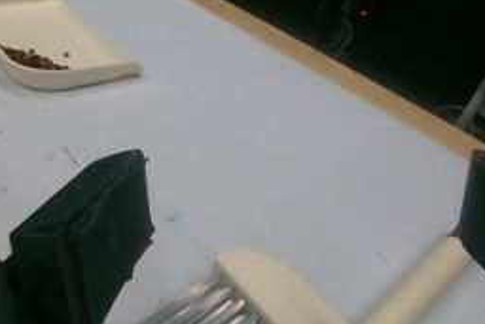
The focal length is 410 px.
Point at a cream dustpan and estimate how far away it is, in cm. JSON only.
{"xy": [23, 18], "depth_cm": 41.1}
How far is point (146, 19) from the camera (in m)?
0.476
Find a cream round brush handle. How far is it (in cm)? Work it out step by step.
Position in the image: (391, 319)
Edge pixels: (403, 281), (429, 306)
Size in pixels = sqrt((429 - 403)^2 + (306 - 281)^2) = 36 px
True size: about 2.0 cm
Distance from the camera = focal length * true size / size in pixels = 410 * 2.0 / 36 = 22.8 cm
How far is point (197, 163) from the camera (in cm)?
30.3
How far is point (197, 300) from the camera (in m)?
0.199
